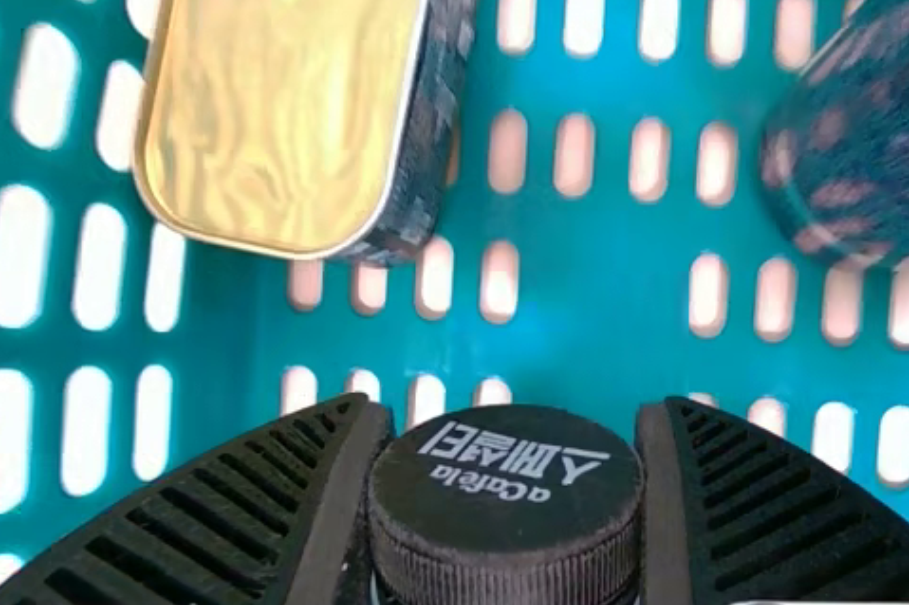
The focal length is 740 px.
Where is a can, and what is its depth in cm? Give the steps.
Position in the image: (312, 44)
Edges: (150, 50), (458, 95)
Size in pixels = √((458 - 150)² + (95 - 50)²) = 311 px
Real size ≈ 6.6 cm
Depth = focal length · real size / size in pixels = 740 · 6.6 / 311 = 15.7 cm
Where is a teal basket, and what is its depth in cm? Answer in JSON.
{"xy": [126, 348], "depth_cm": 15.9}
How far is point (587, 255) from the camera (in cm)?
19.8
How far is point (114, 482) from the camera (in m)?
0.158
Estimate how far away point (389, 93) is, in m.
0.150
